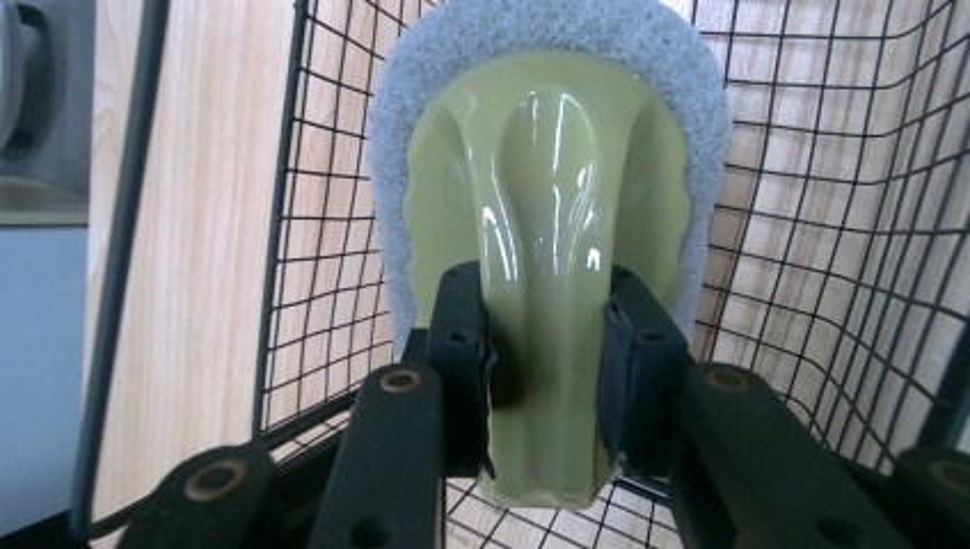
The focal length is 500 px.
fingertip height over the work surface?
about 3.0 inches
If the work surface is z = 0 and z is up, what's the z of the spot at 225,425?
about 0.0 inches
